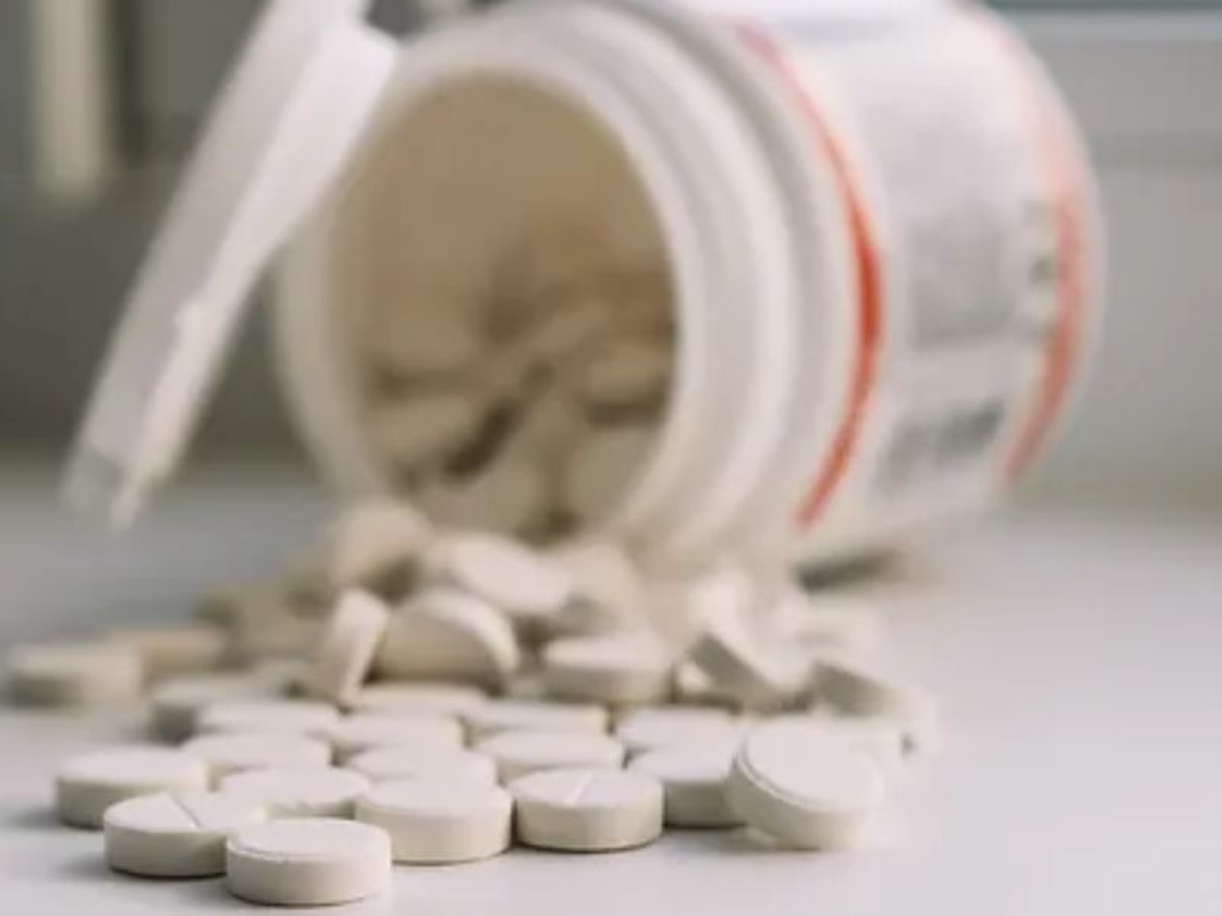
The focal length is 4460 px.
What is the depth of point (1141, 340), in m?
0.45
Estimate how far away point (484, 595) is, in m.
0.36
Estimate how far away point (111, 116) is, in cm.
45.6
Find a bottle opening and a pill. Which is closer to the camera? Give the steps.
Bottle opening: pixel (504, 308), depth ≈ 41.7 cm
Pill: pixel (174, 832), depth ≈ 30.3 cm
Compare the depths: 30.3 < 41.7
Closer: pill
